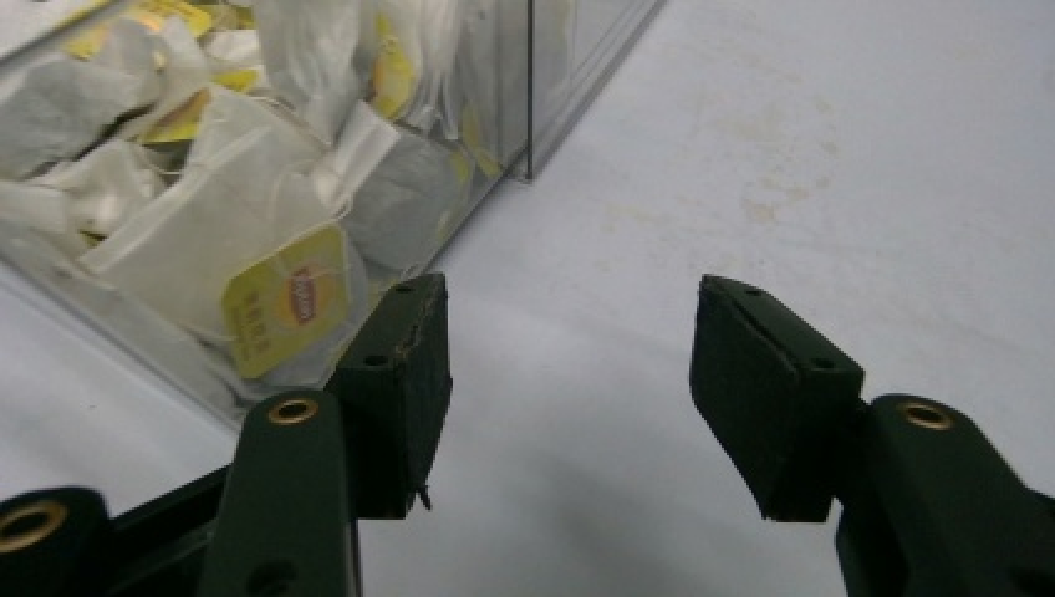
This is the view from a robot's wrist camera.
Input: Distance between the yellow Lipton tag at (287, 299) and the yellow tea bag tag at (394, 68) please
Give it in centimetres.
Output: Around 6.3 cm.
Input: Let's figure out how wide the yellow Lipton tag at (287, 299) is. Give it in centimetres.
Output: Around 2.9 cm, I'd say.
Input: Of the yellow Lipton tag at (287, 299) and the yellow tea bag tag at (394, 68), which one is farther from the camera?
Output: Probably the yellow tea bag tag.
